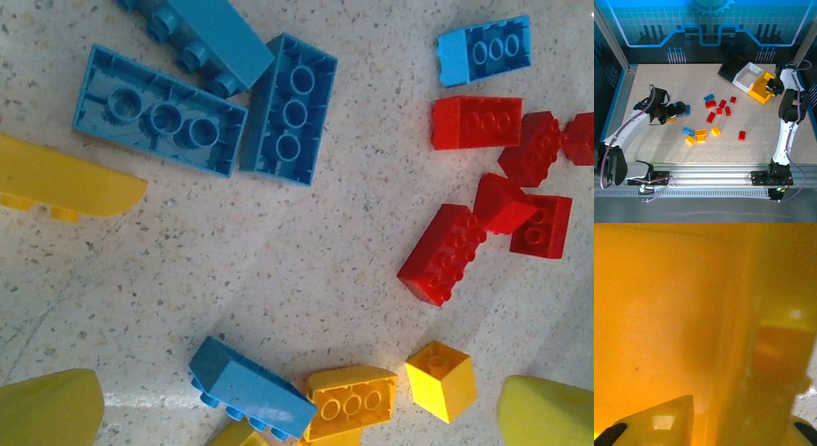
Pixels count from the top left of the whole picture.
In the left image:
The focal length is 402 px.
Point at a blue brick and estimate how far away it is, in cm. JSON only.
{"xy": [251, 390], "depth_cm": 19.0}
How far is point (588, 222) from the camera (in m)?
0.39
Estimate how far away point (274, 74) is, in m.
0.18
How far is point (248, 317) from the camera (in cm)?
21.9
